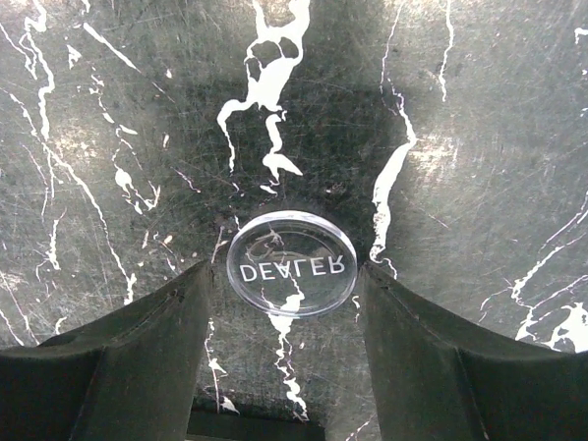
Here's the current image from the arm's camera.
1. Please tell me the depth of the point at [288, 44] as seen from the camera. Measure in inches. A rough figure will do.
4 in
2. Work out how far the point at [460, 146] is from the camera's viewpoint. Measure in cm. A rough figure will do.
12 cm
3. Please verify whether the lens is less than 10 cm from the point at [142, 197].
No
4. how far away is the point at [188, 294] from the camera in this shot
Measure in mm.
111 mm
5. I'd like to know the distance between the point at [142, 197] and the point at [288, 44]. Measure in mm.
75 mm
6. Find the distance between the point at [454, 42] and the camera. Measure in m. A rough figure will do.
0.11 m
